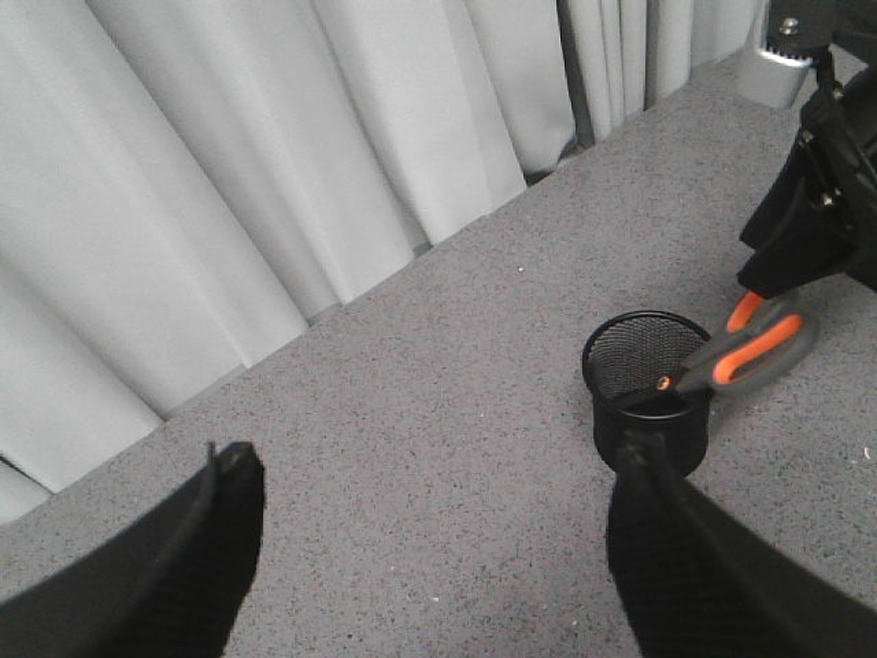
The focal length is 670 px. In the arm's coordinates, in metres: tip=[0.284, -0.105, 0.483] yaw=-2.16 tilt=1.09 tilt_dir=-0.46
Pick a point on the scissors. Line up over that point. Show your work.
Scissors: pixel (765, 335)
Where the gripper would land: below the image
Gap right in the image ≈ 0.142 m
Gap up in the image ≈ 0.197 m
Image right, in the arm's axes = (cos(yaw), sin(yaw)) = (cos(-2.16), sin(-2.16)) = (-0.556, -0.831)
Image up, in the arm's axes = (-sin(yaw), cos(yaw)) = (0.831, -0.556)
Move = gap right · image right + gap up · image up = 0.142 · (-0.556, -0.831) + 0.197 · (0.831, -0.556) = (0.085, -0.228) m
Goal = tip + move = (0.284, -0.105) + (0.085, -0.228) = (0.369, -0.333) m
Length of the move = √(0.085² + (-0.228)²) = 0.243 m
Already lined up (within 0.02 m)? 0.243 ≥ 0.02, so no
